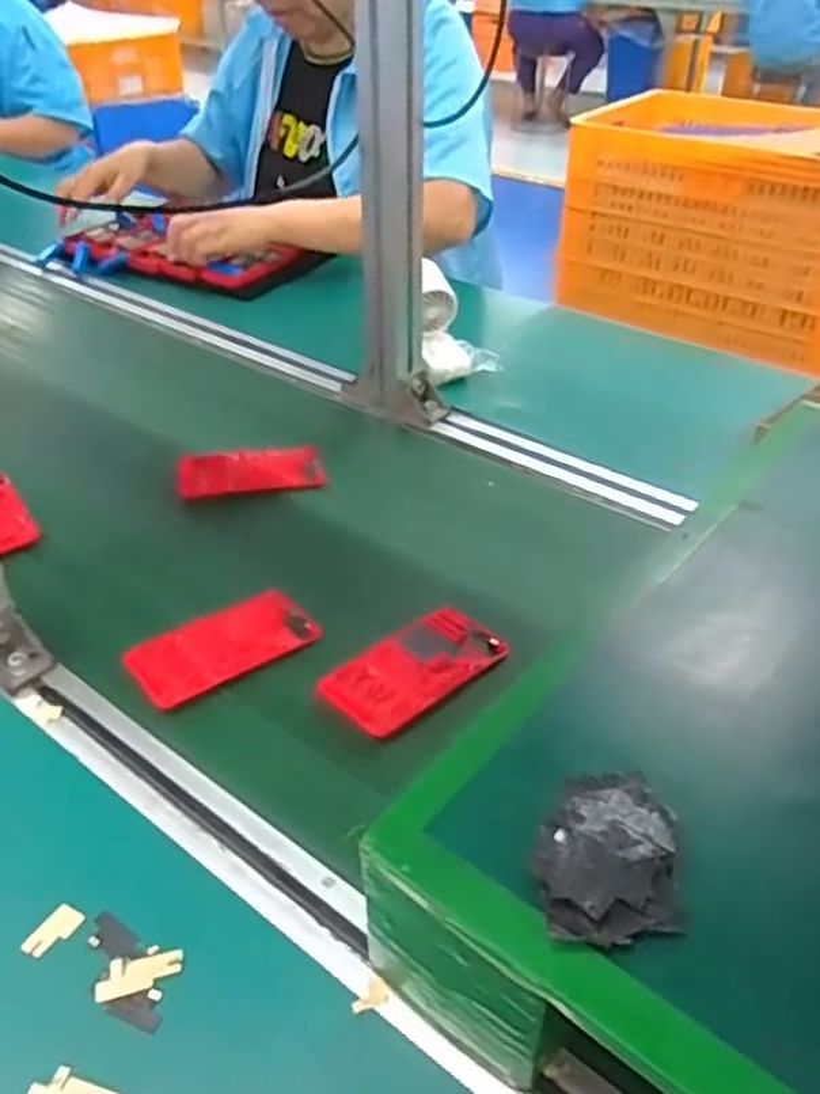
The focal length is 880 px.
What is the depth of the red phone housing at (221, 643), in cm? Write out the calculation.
Edges: (137, 685), (303, 610)
True size: about 12.5 cm
Apparent size = sqrt((303 - 137)^2 + (685 - 610)^2) = 182 px
Distance = focal length * true size / apparent size = 880 * 12.5 / 182 = 60.4 cm
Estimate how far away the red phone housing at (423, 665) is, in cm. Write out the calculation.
Edges: (342, 716), (481, 625)
True size: about 11.1 cm
Apparent size = sqrt((481 - 342)^2 + (716 - 625)^2) = 166 px
Distance = focal length * true size / apparent size = 880 * 11.1 / 166 = 58.8 cm
